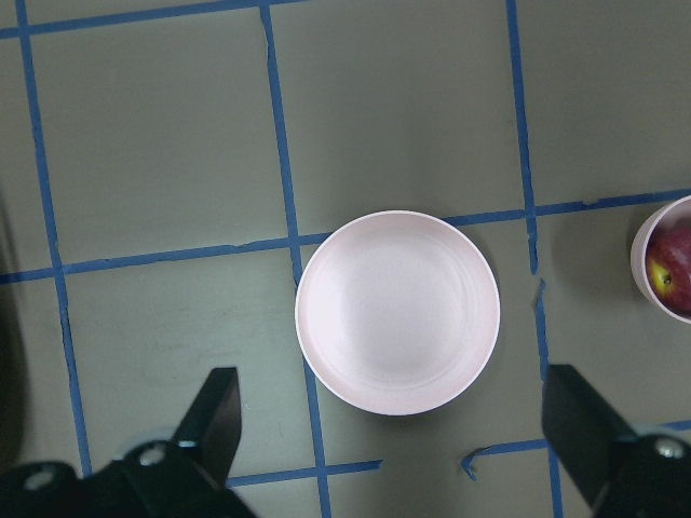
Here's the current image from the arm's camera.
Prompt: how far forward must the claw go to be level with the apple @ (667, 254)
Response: Approx. 0.31 metres

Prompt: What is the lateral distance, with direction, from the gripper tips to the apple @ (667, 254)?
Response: 0.27 metres right

